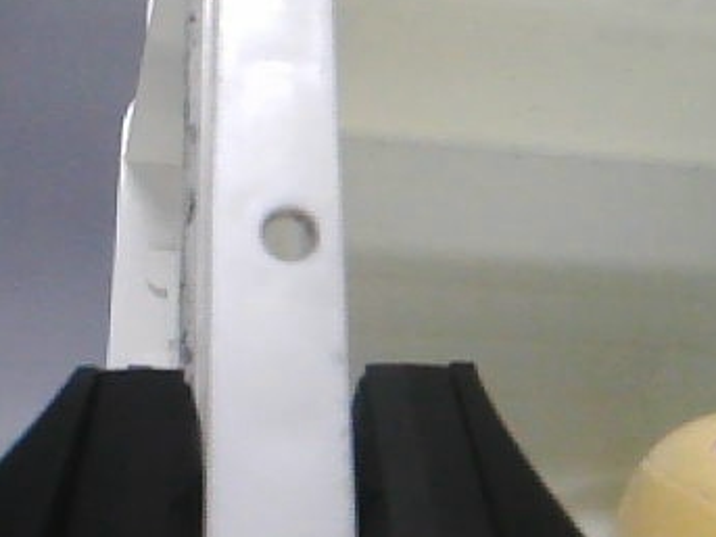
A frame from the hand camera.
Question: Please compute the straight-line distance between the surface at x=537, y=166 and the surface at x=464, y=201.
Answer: About 6 cm

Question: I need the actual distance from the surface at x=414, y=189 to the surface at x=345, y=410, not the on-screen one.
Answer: About 39 cm

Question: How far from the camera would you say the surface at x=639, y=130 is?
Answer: About 50 cm

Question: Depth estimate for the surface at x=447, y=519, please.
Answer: About 9 cm

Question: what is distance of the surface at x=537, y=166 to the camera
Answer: About 53 cm

